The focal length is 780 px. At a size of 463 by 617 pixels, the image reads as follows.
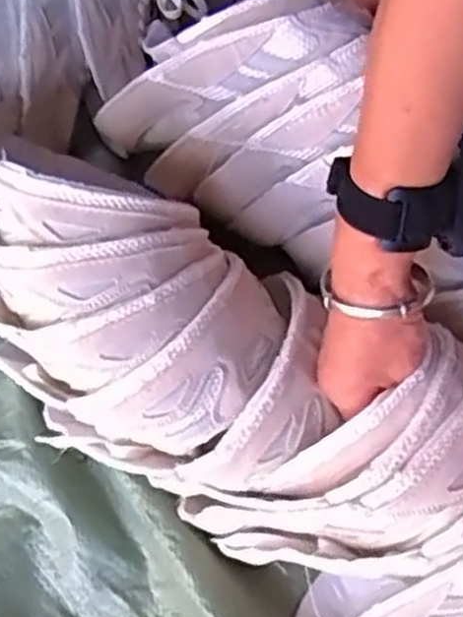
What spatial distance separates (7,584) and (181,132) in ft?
1.117

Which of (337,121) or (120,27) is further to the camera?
(120,27)

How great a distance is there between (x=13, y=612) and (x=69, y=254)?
272 millimetres

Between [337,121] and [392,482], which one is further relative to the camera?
[337,121]

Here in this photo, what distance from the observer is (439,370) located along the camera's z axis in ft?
1.492

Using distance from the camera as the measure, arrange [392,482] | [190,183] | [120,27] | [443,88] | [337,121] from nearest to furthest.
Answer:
[443,88] → [392,482] → [337,121] → [190,183] → [120,27]

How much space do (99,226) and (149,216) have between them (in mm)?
31

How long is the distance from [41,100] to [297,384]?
0.330 m

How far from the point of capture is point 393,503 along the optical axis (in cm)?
43.3

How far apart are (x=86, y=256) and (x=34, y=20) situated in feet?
0.847

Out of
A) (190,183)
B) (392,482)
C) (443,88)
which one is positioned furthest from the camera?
(190,183)

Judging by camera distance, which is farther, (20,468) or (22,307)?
(20,468)

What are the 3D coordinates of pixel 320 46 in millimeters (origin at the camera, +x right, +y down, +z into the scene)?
(61, -180, 520)

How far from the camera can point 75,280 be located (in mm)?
448

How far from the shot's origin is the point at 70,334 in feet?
1.486

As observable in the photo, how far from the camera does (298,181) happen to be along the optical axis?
53.0 centimetres

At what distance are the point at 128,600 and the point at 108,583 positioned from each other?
0.018 metres

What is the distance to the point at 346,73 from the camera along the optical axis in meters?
0.510

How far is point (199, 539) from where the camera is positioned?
55.0cm

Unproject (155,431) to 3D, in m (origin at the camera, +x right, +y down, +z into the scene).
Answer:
(-0.044, 0.070, 0.465)

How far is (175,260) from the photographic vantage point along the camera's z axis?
0.469 meters

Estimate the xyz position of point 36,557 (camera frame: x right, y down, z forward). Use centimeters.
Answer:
(-13.7, 17.4, 58.1)

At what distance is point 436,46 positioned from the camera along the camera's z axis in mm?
351
